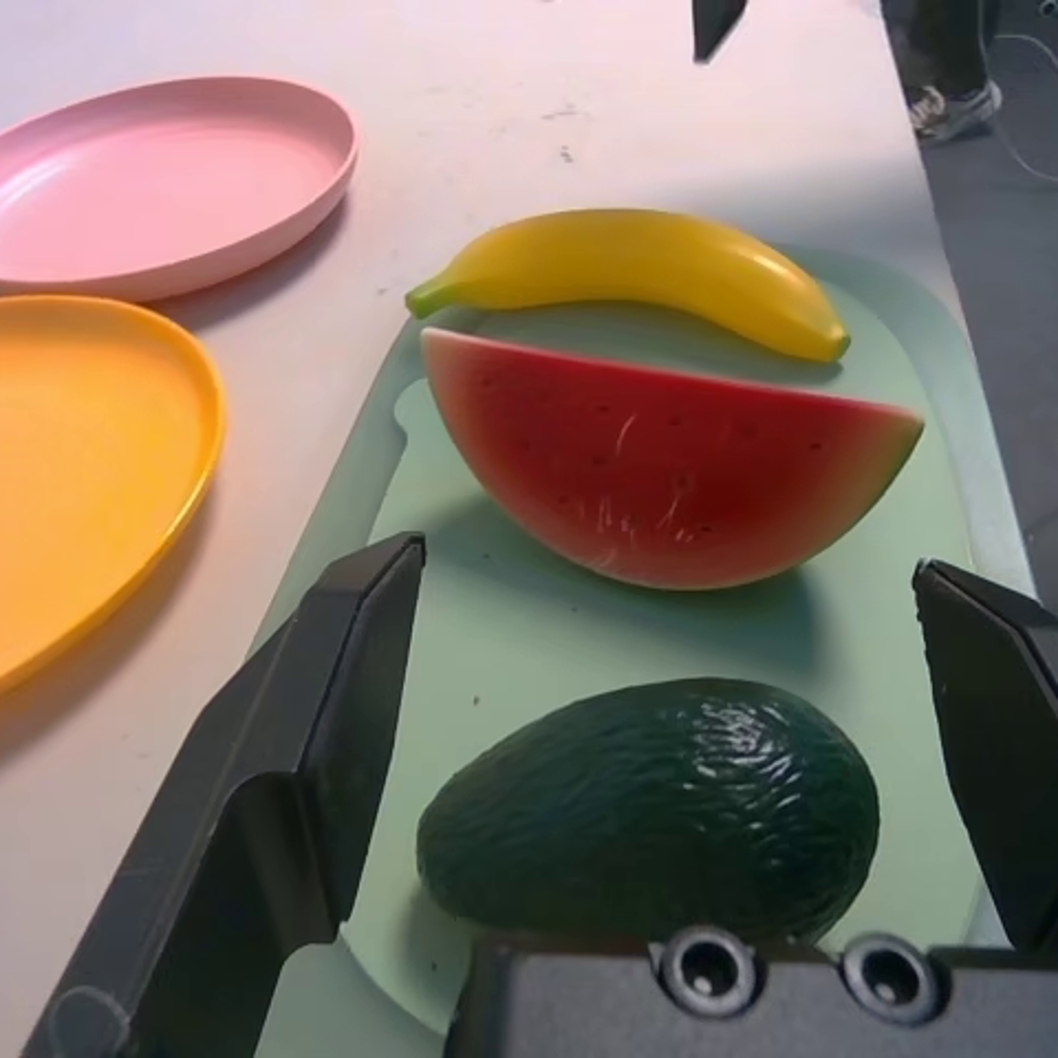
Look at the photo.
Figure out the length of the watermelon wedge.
4.5 inches.
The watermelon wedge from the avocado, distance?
The distance is about 3.7 inches.
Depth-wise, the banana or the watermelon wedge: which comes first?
The watermelon wedge is nearer the lens.
